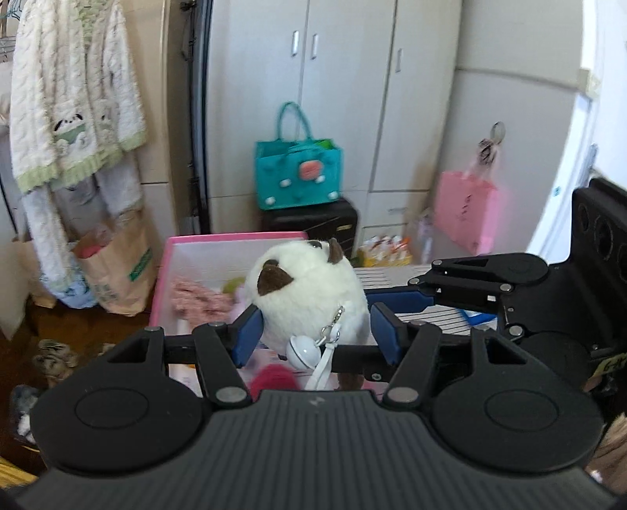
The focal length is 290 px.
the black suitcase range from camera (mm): 1028
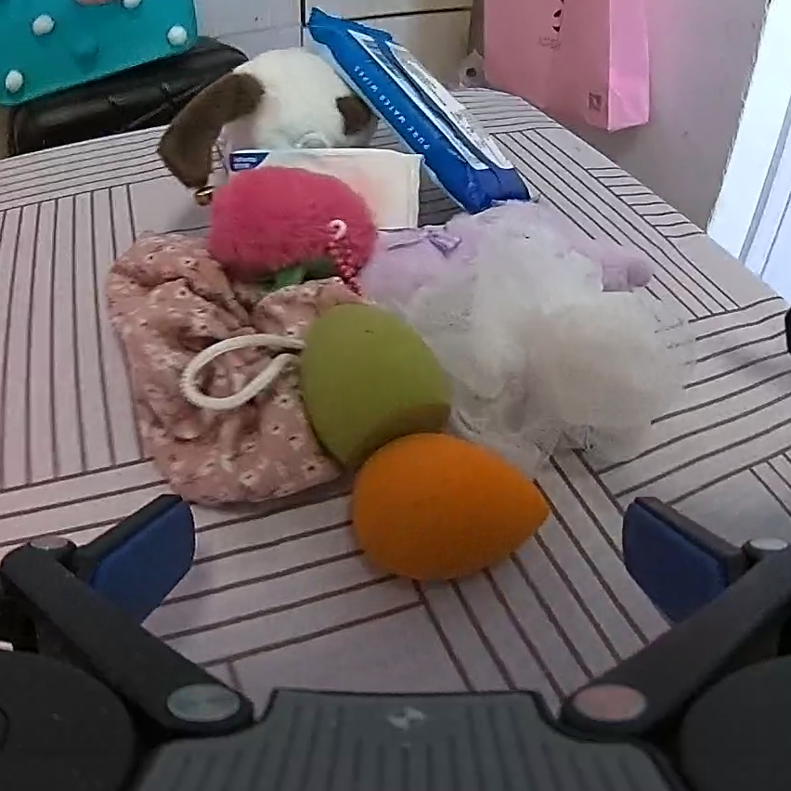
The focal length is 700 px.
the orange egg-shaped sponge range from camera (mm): 168
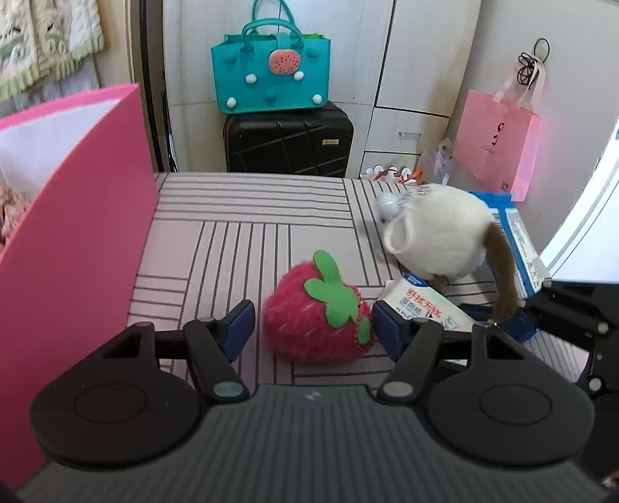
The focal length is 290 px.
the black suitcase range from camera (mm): 740
